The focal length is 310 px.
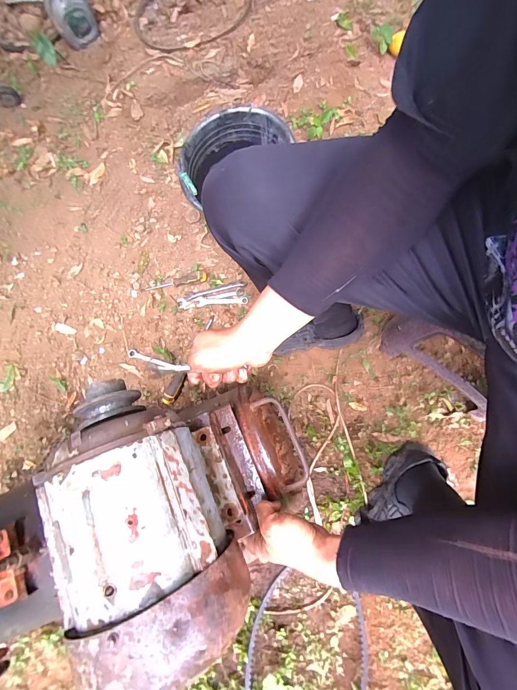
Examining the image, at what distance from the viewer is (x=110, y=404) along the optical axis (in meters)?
0.350

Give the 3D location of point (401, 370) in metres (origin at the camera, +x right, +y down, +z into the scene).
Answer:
(0.349, 0.063, 0.762)

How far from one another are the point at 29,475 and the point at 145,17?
141.2 centimetres

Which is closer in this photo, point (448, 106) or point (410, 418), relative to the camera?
point (448, 106)

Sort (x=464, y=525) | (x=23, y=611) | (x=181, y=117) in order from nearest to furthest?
(x=464, y=525)
(x=23, y=611)
(x=181, y=117)

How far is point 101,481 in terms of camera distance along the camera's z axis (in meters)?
0.279

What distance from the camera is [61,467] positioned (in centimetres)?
28.7

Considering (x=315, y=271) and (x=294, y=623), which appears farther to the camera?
(x=294, y=623)

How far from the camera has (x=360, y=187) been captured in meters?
0.299

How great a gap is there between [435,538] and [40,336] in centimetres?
96.1

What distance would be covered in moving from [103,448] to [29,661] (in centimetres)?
76.1

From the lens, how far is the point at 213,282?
848 millimetres

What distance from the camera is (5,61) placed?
3.298 ft

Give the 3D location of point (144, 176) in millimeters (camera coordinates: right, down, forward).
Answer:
(-339, -499, 927)

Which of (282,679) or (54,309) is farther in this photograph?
(54,309)

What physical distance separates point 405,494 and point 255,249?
20.90 inches

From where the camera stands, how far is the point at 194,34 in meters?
1.004

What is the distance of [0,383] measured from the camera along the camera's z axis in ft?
2.675

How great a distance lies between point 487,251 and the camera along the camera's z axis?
13.51 inches

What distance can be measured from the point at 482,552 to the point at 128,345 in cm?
80.2

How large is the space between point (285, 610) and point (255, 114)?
1.088 m

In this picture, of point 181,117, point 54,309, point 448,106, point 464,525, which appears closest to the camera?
point 448,106

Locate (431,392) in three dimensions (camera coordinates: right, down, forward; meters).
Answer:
(0.410, 0.112, 0.742)
